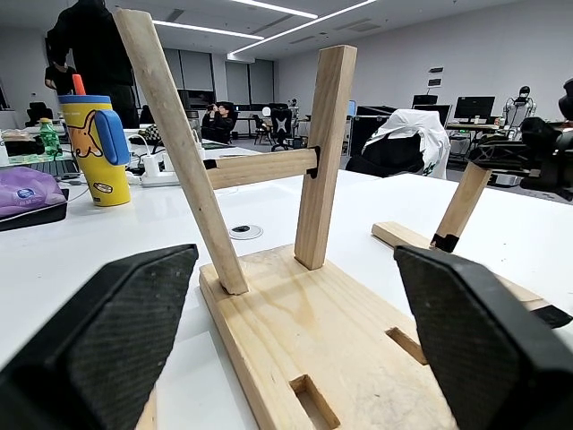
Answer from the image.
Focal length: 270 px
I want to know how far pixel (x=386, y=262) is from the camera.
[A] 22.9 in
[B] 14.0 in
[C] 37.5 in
B
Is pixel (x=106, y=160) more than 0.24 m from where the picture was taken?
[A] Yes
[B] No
A
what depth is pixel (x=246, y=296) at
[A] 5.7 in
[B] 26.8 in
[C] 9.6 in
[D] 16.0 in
C
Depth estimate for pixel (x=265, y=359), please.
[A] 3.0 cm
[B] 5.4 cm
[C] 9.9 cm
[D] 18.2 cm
D
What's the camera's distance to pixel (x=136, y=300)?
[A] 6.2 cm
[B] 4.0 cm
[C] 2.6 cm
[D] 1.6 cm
A
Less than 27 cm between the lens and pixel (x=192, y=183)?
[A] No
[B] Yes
B
